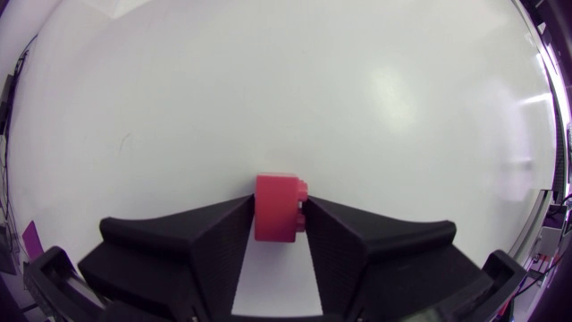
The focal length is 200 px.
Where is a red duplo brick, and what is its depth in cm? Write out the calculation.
Pixel: (274, 212)
Opposite edges: (255, 207), (301, 209)
Span in the image = sqrt((301 - 255)^2 + (209 - 207)^2) = 46 px
True span ≈ 2.3 cm
Distance = focal length * true span / span in the image = 200 * 2.3 / 46 = 10.0 cm
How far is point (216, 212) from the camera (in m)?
0.07
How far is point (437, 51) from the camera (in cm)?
12.7
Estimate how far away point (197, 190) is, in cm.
12.2
